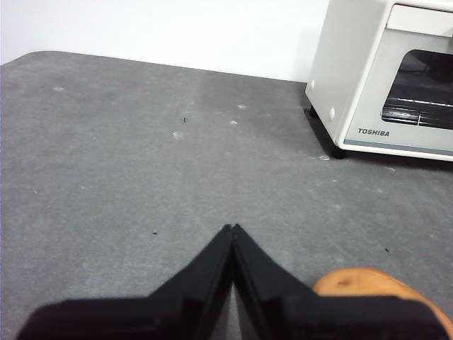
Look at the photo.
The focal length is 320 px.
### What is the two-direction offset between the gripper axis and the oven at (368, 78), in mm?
right: 155 mm; up: 40 mm

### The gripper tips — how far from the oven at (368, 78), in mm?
around 320 mm

